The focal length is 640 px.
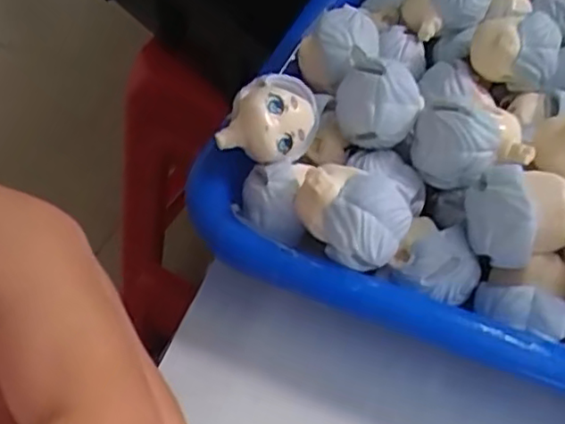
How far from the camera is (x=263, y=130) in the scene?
163mm

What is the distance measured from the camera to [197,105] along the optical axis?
65.3 cm

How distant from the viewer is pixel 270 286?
6.26 inches

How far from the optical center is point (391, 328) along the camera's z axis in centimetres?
15.5

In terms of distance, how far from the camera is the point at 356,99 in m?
0.176

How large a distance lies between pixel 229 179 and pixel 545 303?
0.084 metres

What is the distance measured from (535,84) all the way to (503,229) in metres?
0.078

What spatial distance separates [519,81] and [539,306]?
8.3cm

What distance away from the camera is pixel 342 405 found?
0.162 m

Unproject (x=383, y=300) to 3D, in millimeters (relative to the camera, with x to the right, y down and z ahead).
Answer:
(24, 21, 155)

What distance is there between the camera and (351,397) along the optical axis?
0.161 metres

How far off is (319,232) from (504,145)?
0.053 m

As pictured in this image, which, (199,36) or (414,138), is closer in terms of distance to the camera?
(414,138)

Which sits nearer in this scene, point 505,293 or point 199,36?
point 505,293

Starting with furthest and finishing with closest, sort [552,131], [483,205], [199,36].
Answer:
[199,36]
[552,131]
[483,205]

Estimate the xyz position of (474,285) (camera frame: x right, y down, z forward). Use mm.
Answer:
(49, 19, 167)

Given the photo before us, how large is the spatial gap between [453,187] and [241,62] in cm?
41.4

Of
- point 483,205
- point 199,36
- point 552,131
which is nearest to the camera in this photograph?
point 483,205

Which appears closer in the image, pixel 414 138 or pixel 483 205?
pixel 483 205

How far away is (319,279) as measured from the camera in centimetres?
15.7

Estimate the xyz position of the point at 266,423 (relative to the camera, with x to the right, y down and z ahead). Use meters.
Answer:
(-0.004, 0.053, 0.161)

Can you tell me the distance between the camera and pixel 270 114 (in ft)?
0.530

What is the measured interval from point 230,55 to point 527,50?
402mm
